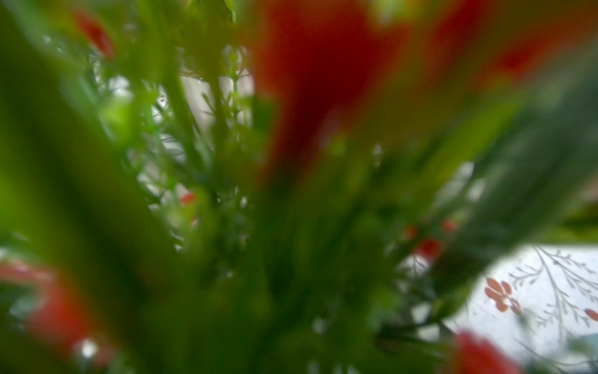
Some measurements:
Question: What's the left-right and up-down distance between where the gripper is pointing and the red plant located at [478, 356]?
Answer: 0.104 m right and 0.045 m down.

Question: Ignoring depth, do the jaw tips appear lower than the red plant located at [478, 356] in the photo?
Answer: No.

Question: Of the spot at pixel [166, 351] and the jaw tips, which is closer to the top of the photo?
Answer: The jaw tips.

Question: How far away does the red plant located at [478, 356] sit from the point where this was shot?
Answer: 0.117 m.

